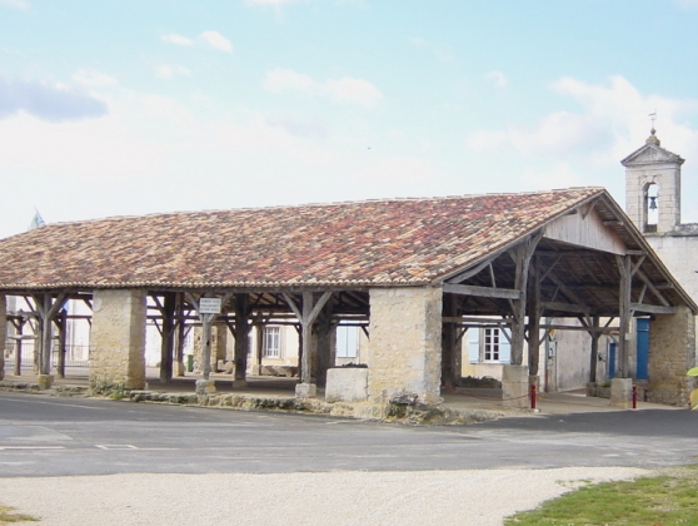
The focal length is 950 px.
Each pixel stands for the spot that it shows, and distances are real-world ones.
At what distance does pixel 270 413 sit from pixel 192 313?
18.4 meters

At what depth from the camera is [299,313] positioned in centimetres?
1965

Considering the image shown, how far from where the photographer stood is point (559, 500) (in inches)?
339

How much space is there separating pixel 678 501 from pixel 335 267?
10.9 m

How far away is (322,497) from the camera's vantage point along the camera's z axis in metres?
8.56

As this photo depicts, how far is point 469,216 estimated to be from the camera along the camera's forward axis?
2037cm

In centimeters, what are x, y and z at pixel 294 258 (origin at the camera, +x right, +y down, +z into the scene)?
(-115, -9, 2023)

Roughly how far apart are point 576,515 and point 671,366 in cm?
1835

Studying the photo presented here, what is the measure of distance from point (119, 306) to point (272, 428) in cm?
738

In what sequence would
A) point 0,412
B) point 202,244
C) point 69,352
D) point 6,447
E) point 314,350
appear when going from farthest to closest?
point 69,352 > point 314,350 > point 202,244 > point 0,412 > point 6,447

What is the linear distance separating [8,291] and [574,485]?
59.8 feet

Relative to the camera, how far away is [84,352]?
1644 inches

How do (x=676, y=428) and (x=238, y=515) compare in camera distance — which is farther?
(x=676, y=428)

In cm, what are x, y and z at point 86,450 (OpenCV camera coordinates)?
(-326, 233, 1192)

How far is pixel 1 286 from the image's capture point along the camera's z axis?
77.5 ft

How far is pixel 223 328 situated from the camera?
116 ft

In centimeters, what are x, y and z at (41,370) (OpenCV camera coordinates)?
(-769, 268, 2404)

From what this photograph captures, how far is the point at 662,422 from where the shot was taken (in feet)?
61.4

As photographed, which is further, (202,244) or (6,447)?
(202,244)

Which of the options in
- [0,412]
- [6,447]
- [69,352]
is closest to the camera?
[6,447]

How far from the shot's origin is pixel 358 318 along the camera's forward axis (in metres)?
27.1

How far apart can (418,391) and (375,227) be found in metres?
5.30

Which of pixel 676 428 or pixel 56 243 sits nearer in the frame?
pixel 676 428
